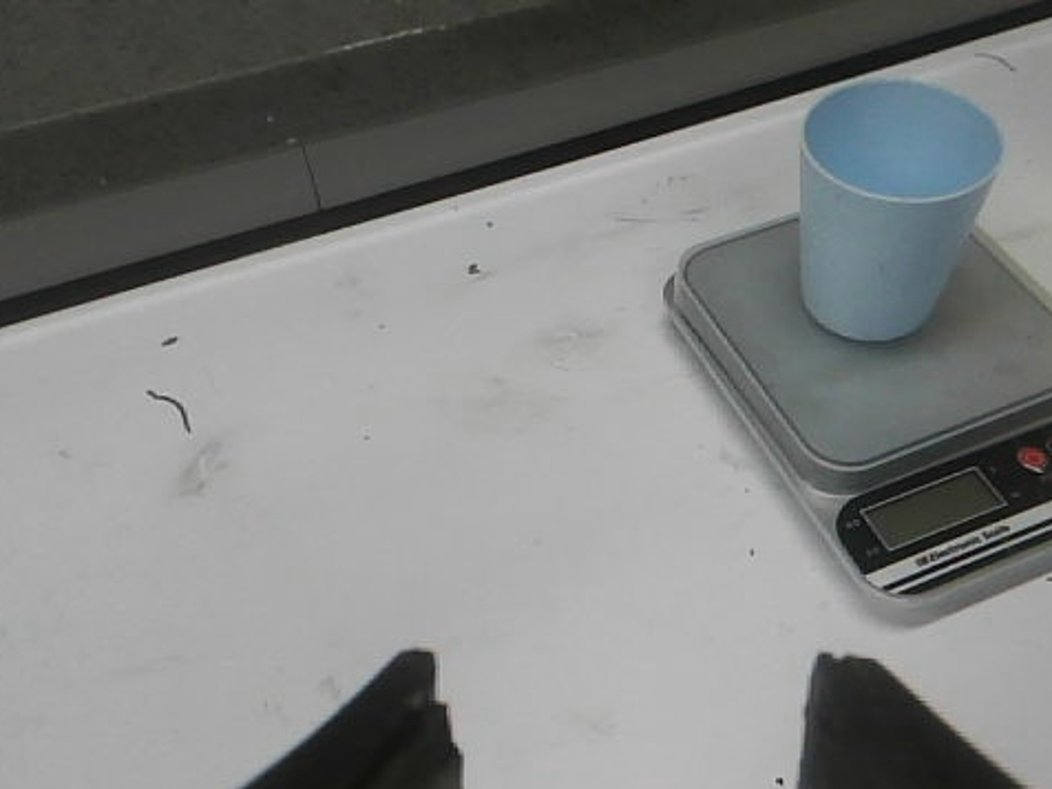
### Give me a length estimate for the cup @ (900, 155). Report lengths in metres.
0.100 metres

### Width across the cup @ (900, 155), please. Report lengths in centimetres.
6.5 centimetres

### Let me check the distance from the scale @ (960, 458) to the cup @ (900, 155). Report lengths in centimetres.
12.5 centimetres

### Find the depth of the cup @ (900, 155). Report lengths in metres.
0.442 metres

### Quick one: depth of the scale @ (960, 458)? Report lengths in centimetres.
43.7 centimetres

